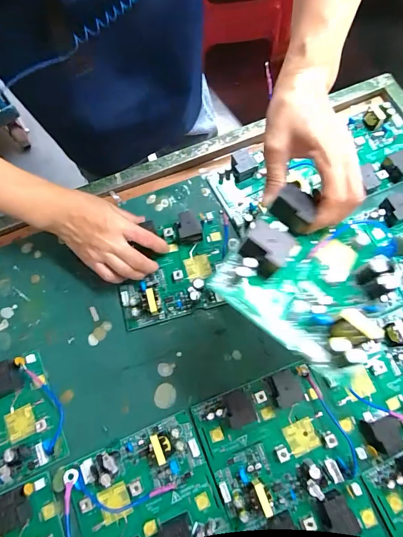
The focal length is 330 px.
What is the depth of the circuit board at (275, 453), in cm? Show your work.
Endpoints: (218, 490), (349, 435)
Physical size ≈ 13.7 cm
Size in pixels = √((349 − 218)² + (490 − 435)²) = 142 px
Distance = focal length × physical size ÷ size in pixels = 330 × 13.7 ÷ 142 = 31.8 cm
